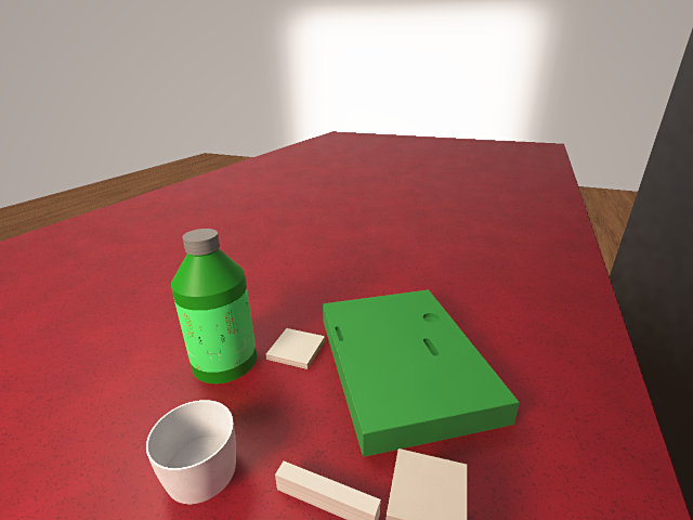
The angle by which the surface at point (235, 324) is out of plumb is 0°.
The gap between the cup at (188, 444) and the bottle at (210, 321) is 6 centimetres.
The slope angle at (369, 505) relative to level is 0°.
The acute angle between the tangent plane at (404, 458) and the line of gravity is 90°.
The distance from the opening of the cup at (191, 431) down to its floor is 4 centimetres.
